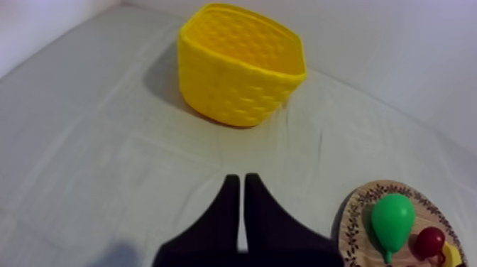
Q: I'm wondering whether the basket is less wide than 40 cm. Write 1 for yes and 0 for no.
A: 1
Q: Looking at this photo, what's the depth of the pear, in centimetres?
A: Approx. 32.3 cm
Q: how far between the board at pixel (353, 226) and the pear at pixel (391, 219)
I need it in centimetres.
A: Approx. 5.6 cm
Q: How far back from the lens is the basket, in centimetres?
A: Approx. 34.0 cm
